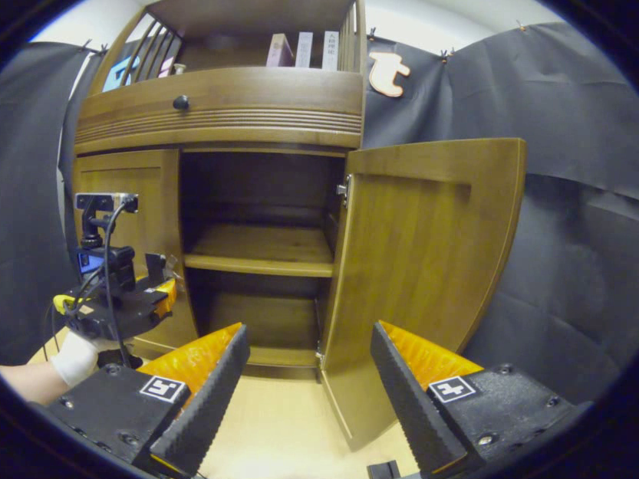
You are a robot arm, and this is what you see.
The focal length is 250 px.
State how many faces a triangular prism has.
A triangular prism has five faces: two triangles and three quadrilaterals.
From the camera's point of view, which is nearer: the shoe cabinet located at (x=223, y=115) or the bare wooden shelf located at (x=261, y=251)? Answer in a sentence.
Looking at the shoe cabinet located at (x=223, y=115) and the bare wooden shelf located at (x=261, y=251), the camera sits closer to the shoe cabinet.
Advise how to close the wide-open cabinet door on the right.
Push the door's free edge gently along its hinged arc toward the cabinet, keeping the gripper clear of the gap as it shuts.
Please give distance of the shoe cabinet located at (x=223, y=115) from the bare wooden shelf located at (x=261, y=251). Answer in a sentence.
A string stretched from the shoe cabinet located at (x=223, y=115) to the bare wooden shelf located at (x=261, y=251) would measure 10.2 inches.
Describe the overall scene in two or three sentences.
A wooden cabinet stands open in front of dark fabric curtains, with its inner shelves empty and a few books standing on its upper shelf. Two black and orange gripper jaws reach in from the bottom of the view. On the left, a gloved hand is next to another gripper-like device with a camera mounted on it.
